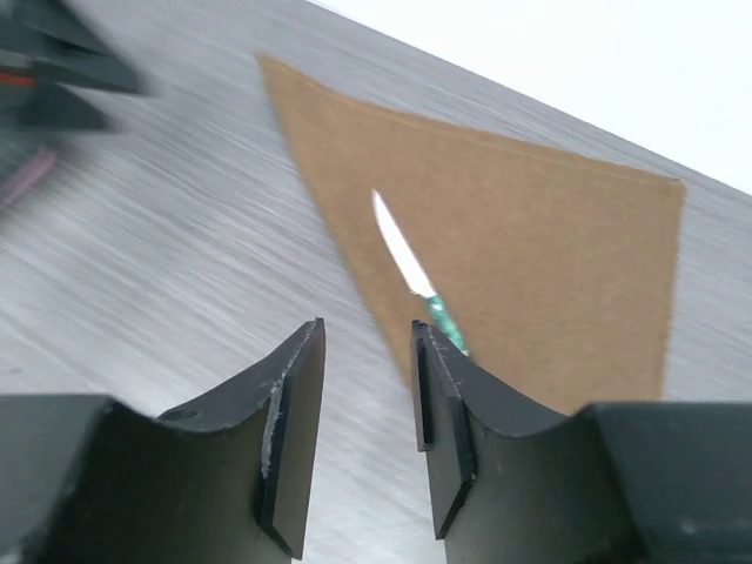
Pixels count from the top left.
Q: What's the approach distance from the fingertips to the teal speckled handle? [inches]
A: 6.3 in
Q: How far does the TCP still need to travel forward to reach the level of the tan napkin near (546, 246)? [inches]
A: 8.6 in
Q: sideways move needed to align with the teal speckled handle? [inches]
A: 2.2 in to the right
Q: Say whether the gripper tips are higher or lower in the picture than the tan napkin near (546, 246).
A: Lower
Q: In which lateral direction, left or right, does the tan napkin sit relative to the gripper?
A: Right
